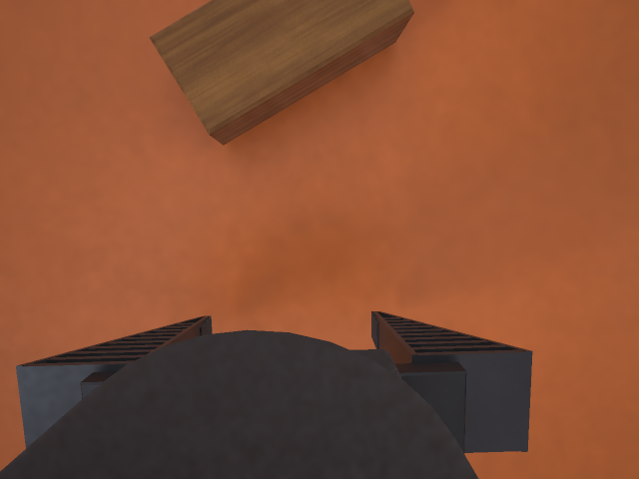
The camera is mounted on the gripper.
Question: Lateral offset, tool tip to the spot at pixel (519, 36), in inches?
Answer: Right: 3.9 in.

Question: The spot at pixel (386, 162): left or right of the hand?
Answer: Right.

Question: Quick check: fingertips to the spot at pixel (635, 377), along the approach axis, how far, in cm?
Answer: 2.2 cm.

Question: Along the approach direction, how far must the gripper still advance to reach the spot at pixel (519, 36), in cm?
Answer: 2.0 cm.

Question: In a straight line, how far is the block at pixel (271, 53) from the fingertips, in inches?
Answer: 4.1 in.

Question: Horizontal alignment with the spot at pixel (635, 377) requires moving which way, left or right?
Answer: Right.

